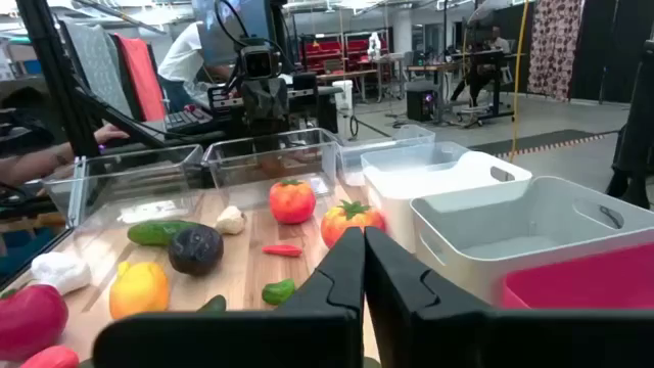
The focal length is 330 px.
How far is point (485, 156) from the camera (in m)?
0.502
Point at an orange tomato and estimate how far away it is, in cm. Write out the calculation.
Pixel: (351, 215)
Opposite edges: (321, 229), (377, 211)
Apparent size = √((377 − 321)² + (229 − 211)²) = 59 px
Real size ≈ 7.1 cm
Depth = focal length × real size / apparent size = 330 × 7.1 / 59 = 39.7 cm
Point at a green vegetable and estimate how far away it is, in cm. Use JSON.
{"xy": [278, 291], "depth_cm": 34.2}
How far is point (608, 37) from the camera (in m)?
4.365
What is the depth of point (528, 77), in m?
5.175
